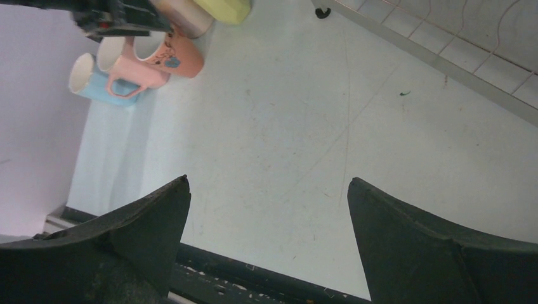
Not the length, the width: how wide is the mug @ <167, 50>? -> 7.5 centimeters
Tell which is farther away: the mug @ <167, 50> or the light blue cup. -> the light blue cup
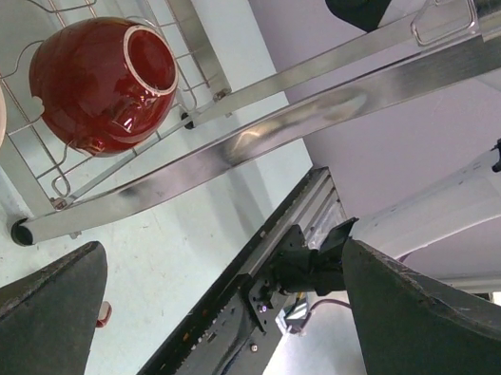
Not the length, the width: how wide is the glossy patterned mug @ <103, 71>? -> 11.2 centimeters
